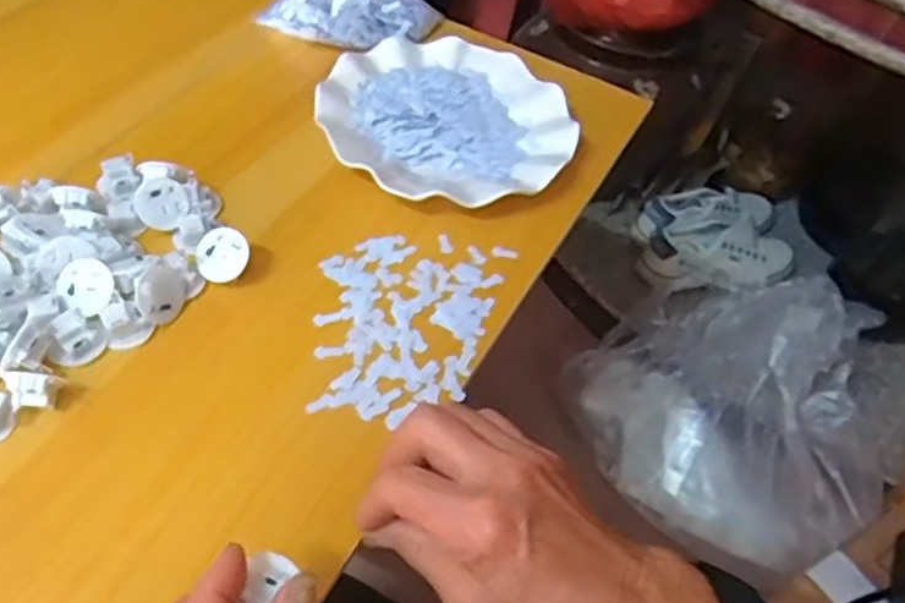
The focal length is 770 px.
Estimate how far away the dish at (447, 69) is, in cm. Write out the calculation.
Edges: (314, 102), (580, 139)
Physical span ≈ 19.7 cm
Span in pixels = √((580 - 314)² + (139 - 102)²) = 269 px
Distance from the camera = focal length · physical span / span in pixels = 770 · 19.7 / 269 = 56.4 cm
